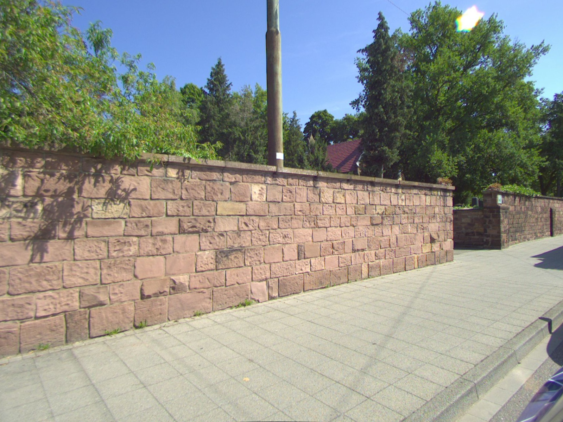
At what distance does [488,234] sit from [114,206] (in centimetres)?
1305

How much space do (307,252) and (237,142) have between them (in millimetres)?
20128

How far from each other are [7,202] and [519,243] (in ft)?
52.0

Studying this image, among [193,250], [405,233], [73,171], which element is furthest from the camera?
[405,233]

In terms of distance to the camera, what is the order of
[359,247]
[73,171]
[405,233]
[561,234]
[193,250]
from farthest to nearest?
[561,234] > [405,233] > [359,247] > [193,250] > [73,171]

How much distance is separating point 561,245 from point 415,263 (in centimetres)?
895

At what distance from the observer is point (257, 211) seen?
5.08m

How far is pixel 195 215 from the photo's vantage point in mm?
4446

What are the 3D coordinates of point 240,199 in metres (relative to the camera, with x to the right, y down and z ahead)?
(-0.59, -0.15, 4.94)

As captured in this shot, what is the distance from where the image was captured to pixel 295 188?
5592mm

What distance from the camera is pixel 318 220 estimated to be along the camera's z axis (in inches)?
233

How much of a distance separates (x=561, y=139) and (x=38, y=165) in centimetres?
3903

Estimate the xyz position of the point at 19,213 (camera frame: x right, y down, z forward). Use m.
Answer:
(-2.45, 0.02, 3.25)

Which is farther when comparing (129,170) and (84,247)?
(129,170)

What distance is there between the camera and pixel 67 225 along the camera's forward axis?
3.51 meters

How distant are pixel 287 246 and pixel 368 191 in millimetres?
2341

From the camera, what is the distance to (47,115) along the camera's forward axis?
11.8 feet

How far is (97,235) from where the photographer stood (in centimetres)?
371

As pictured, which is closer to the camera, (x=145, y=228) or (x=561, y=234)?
(x=145, y=228)

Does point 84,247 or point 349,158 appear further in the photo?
point 349,158

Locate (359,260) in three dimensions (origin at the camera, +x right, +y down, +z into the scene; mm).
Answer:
(1479, 908, 6646)

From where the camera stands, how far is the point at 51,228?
343 centimetres

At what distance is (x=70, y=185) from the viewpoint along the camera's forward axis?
3.52 meters
